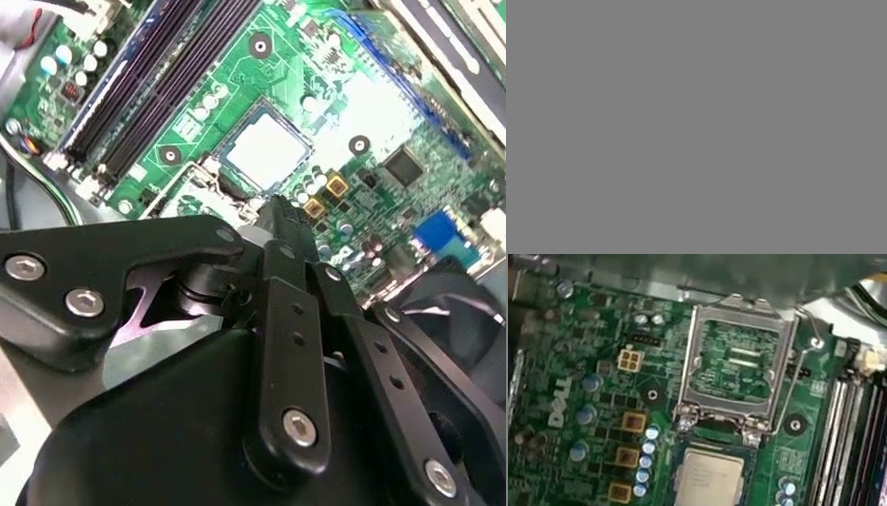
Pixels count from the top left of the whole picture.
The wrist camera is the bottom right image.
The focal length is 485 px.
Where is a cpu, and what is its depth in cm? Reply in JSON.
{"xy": [708, 482], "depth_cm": 24.5}
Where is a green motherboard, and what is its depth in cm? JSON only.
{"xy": [585, 461], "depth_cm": 25.0}
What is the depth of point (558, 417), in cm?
25.0
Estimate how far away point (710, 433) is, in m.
0.249
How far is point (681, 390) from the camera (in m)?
0.242
